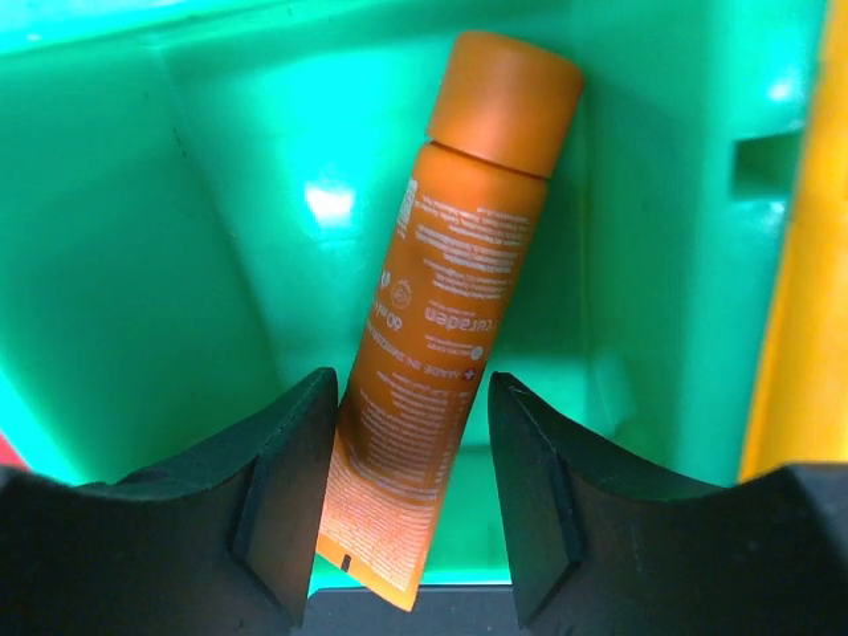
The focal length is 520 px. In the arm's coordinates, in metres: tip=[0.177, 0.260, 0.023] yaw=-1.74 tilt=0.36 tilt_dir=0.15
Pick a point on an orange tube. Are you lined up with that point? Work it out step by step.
Orange tube: pixel (472, 204)
Spot straight below the gripper: (411, 381)
Offset right in the image ≈ 0.015 m
Offset up in the image ≈ 0.056 m
Image right, in the arm's axes = (cos(yaw), sin(yaw)) = (cos(-1.74), sin(-1.74)) = (-0.168, -0.986)
Image up, in the arm's axes = (-sin(yaw), cos(yaw)) = (0.986, -0.168)
Move = offset right × image right + offset up × image up = 0.015 × (-0.168, -0.986) + 0.056 × (0.986, -0.168) = (0.053, -0.024) m
Target = tip + move = (0.177, 0.260) + (0.053, -0.024) = (0.230, 0.236) m
Distance to move = √(0.053² + (-0.024)²) = 0.058 m
Lined up (within 0.02 m)? 0.058 ≥ 0.02, so no
